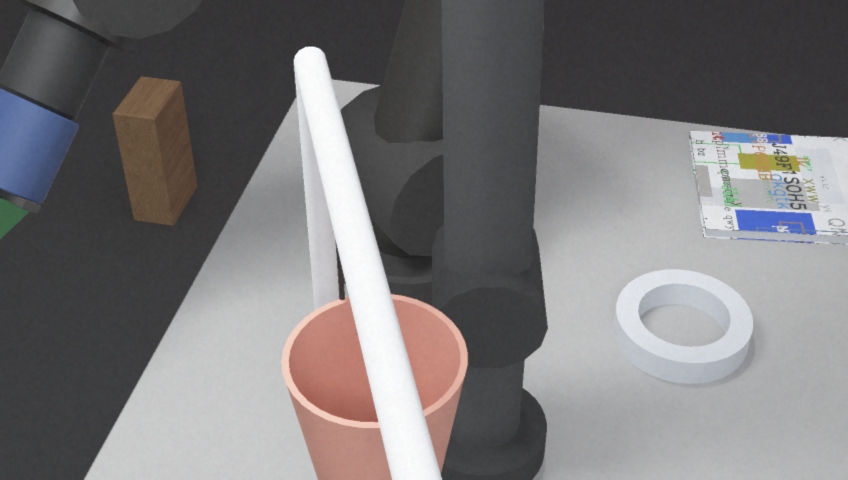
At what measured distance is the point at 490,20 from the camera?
630 mm

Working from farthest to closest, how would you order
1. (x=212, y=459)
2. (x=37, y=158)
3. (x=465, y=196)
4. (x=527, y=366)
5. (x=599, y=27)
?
(x=599, y=27)
(x=527, y=366)
(x=212, y=459)
(x=37, y=158)
(x=465, y=196)

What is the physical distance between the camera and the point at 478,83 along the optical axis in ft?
2.155

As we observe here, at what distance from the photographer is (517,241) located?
736 mm

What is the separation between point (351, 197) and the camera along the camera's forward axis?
442mm

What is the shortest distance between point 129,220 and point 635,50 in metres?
1.391

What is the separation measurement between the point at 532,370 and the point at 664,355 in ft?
0.350

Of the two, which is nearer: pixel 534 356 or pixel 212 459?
pixel 212 459

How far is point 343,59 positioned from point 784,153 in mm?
2018

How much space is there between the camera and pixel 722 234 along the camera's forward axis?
1.090m

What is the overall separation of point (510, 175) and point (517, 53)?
0.083 m

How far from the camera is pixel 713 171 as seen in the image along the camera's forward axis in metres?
1.152

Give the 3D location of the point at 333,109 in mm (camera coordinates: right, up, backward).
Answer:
(-37, 54, -488)

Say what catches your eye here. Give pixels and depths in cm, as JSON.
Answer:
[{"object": "cup", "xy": [345, 388], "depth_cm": 55.1}]

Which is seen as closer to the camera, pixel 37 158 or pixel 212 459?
pixel 37 158

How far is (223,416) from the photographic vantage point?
92.7 cm

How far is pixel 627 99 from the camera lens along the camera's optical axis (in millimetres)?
2928

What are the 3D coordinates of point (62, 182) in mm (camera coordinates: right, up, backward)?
(-819, 130, -2670)
